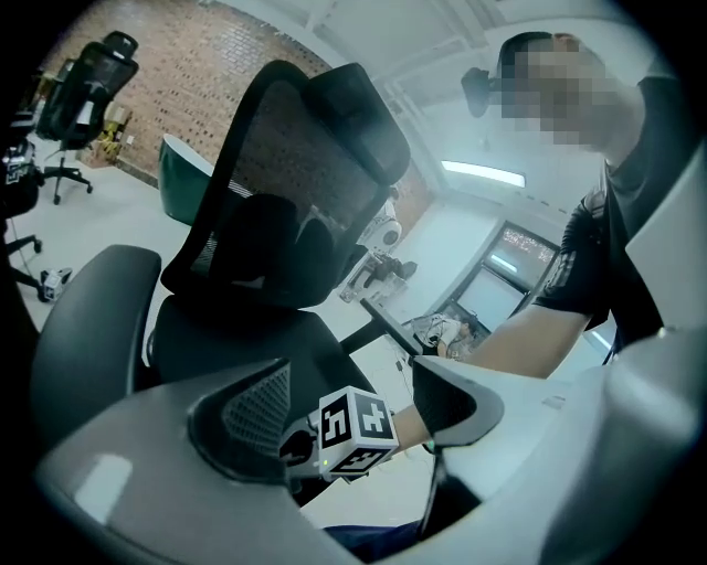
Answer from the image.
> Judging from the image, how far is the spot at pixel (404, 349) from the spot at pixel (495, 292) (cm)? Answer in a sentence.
Between the spot at pixel (404, 349) and the spot at pixel (495, 292), the distance is 264.5 cm.
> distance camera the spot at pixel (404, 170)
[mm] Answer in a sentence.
In camera coordinates, the spot at pixel (404, 170) has a depth of 437 mm.
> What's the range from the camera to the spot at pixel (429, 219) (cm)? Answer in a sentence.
The spot at pixel (429, 219) sits 296.1 cm from the camera.
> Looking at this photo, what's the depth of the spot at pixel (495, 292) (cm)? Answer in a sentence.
The depth of the spot at pixel (495, 292) is 211.9 cm.
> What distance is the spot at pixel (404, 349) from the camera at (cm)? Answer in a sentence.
From the viewpoint of this photo, the spot at pixel (404, 349) is 42.8 cm away.
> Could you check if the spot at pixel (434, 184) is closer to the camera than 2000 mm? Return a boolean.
False
